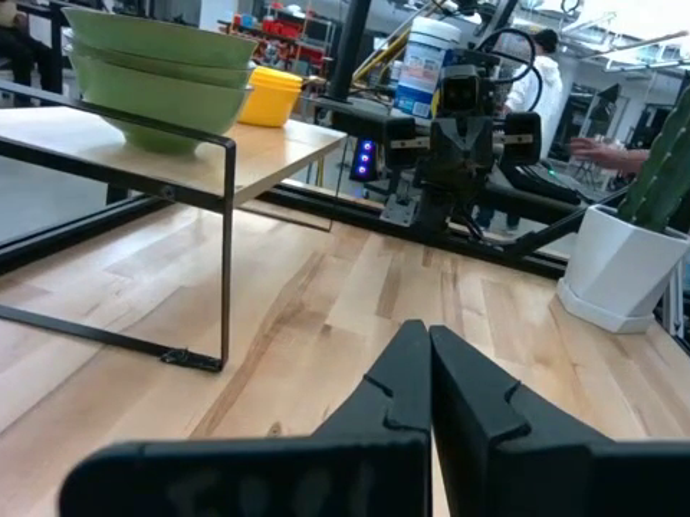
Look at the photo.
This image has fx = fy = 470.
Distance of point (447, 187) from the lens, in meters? Around 0.738 meters.
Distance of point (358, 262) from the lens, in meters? Around 0.676 meters.
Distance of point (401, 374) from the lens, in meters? Around 0.076 meters.
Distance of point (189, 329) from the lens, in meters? Around 0.451 meters.
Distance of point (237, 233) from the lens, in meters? Around 0.676 meters.
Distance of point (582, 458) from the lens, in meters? Around 0.037 meters.
